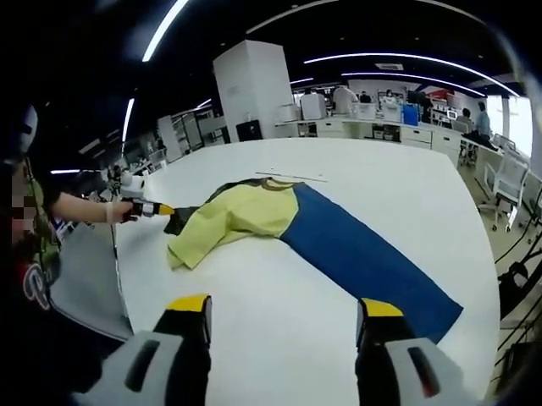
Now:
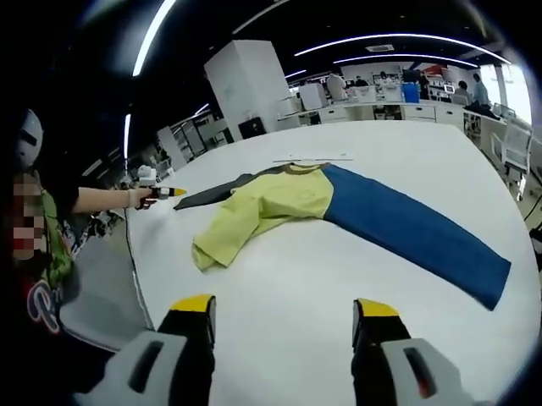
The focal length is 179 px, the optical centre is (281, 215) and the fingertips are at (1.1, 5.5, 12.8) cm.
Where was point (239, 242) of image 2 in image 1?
[205, 249]
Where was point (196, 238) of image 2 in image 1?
[170, 240]
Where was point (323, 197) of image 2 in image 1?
[284, 218]
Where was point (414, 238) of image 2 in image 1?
[359, 270]
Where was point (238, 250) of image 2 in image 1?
[204, 256]
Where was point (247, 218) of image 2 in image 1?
[216, 228]
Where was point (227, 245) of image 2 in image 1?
[195, 250]
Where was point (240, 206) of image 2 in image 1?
[213, 215]
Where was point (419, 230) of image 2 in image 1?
[367, 264]
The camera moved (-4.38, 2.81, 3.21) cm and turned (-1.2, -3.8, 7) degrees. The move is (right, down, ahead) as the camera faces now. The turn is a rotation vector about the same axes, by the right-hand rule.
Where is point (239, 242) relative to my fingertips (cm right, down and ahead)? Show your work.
In image 1: (205, 249)
Lens distortion: too large to triangulate
Depth ≈ 29.0 cm
Right of the camera ≈ -7.0 cm
Down from the camera ≈ 4.5 cm
Offset = (right, down, depth) − fingertips = (-7.0, 4.5, 29.0) − (1.1, 5.5, 12.8) = (-8.1, -1.0, 16.2) cm
Would the fingertips close on that exact spot? no
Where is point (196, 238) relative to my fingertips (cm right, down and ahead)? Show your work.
In image 1: (170, 240)
Lens distortion: too large to triangulate
Depth ≈ 28.5 cm
Right of the camera ≈ -14.7 cm
Down from the camera ≈ 4.1 cm
Offset = (right, down, depth) − fingertips = (-14.7, 4.1, 28.5) − (1.1, 5.5, 12.8) = (-15.8, -1.4, 15.7) cm
Would the fingertips close on that exact spot? no
